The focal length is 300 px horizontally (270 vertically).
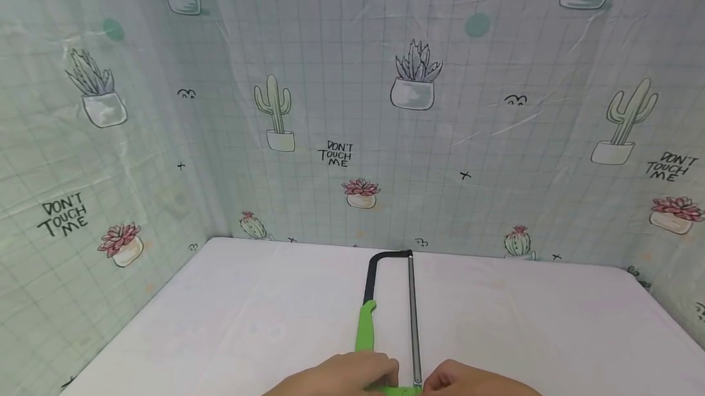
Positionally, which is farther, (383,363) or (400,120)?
(400,120)

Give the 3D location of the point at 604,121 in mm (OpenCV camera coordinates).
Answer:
(437, -146, 516)

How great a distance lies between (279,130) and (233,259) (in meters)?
0.353

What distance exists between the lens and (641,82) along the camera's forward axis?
0.478 meters

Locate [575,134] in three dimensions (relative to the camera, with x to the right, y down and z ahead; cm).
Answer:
(40.4, -12.7, 54.1)

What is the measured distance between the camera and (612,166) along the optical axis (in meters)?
0.553

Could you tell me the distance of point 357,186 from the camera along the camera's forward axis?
0.667 m

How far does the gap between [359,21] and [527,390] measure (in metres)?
0.629

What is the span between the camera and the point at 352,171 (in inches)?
25.62

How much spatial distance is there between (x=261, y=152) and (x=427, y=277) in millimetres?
464

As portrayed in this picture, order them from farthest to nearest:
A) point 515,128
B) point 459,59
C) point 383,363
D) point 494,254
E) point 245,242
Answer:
point 245,242
point 494,254
point 515,128
point 459,59
point 383,363

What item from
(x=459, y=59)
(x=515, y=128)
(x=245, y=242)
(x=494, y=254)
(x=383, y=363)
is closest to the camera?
(x=383, y=363)

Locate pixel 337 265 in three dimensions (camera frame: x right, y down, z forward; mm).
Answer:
(-34, 172, 698)

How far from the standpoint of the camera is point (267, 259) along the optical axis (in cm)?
72.1

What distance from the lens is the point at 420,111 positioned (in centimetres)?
55.9

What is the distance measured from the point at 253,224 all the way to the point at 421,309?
1.495 ft

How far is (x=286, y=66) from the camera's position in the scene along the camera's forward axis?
55.8 cm

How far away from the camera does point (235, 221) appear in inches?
30.33

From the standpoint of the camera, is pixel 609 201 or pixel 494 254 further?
pixel 494 254

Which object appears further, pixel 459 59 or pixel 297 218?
pixel 297 218

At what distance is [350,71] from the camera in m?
0.546

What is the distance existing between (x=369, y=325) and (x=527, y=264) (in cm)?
40.8

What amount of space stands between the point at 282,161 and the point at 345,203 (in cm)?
17.1
